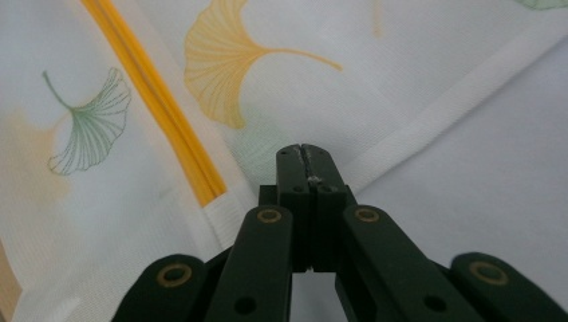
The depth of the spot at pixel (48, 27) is 0.17 metres.
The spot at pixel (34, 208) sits 0.16 metres from the camera.
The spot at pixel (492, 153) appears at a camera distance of 0.12 metres.
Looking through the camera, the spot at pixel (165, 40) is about 0.16 metres away.
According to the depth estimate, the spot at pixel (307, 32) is 0.15 metres from the camera.
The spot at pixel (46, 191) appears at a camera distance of 0.16 metres.
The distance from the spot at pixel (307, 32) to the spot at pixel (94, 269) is 0.16 metres.
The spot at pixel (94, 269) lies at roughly 0.15 metres from the camera.
